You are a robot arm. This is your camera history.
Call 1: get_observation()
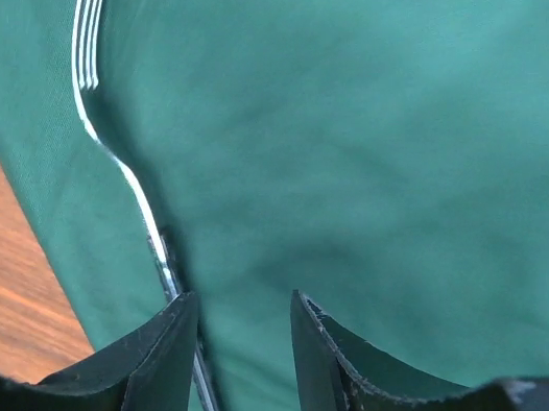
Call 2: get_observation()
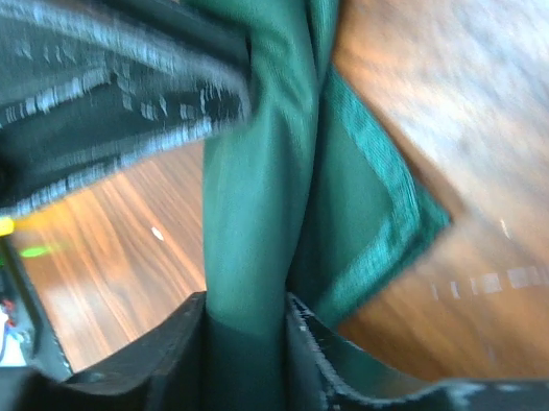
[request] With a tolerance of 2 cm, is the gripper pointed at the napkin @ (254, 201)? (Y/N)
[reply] N
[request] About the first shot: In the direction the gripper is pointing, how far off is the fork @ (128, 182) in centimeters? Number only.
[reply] 5.1
